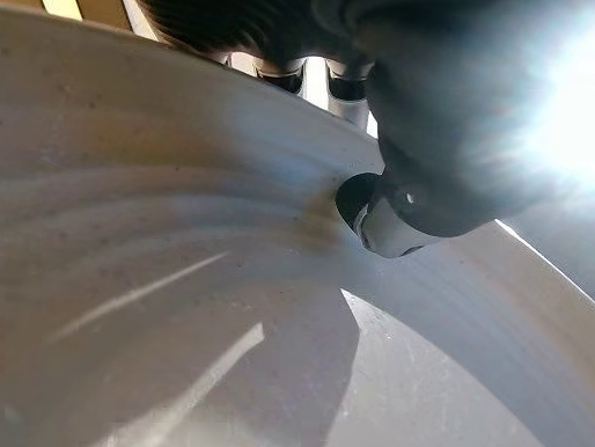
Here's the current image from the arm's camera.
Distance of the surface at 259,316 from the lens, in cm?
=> Roughly 7.9 centimeters.
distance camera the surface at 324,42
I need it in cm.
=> It's 6.7 centimeters away.
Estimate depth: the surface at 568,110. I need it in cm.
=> The surface at 568,110 sits about 4.2 centimeters away.
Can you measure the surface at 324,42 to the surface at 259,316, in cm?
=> Looks like 5.6 centimeters.
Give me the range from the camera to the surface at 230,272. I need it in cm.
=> That's 8.2 centimeters.
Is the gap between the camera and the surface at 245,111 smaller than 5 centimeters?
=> No.
